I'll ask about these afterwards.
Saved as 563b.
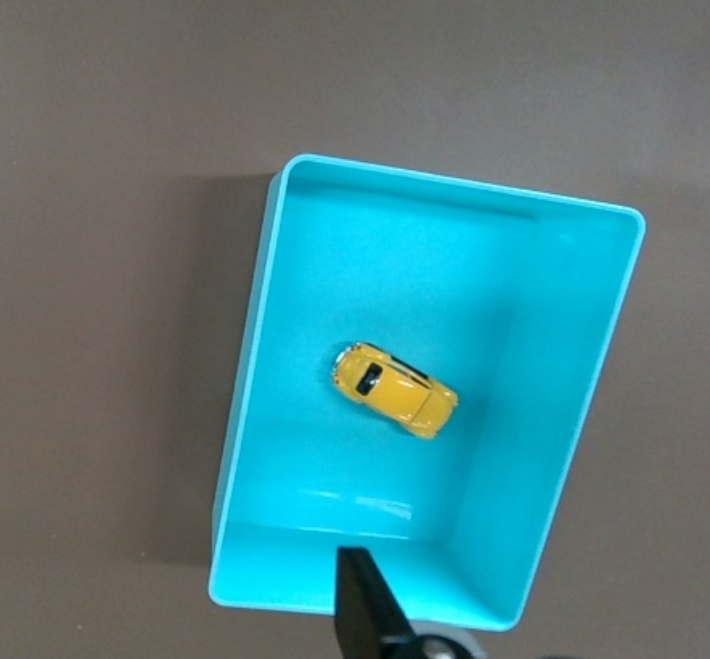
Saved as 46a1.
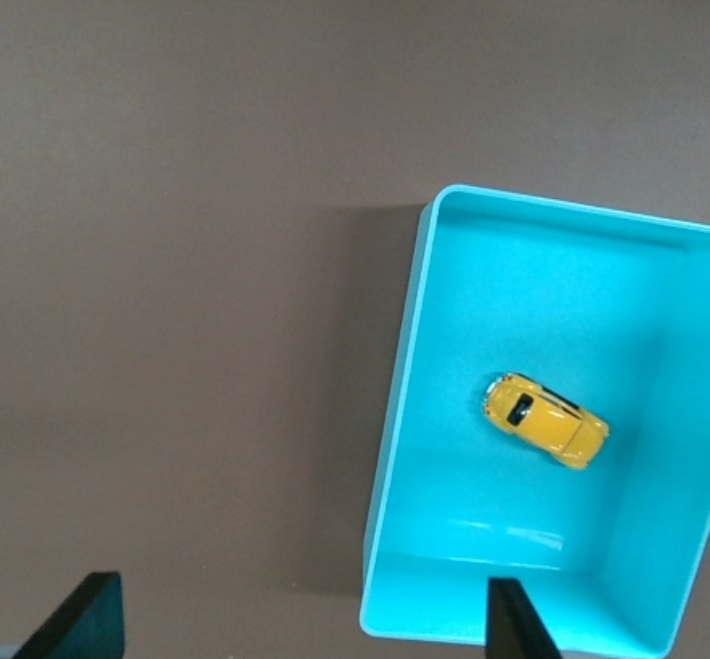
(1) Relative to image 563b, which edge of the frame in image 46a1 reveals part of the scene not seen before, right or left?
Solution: left
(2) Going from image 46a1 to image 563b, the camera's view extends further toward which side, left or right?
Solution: right
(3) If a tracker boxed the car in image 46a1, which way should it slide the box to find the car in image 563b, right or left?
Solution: left
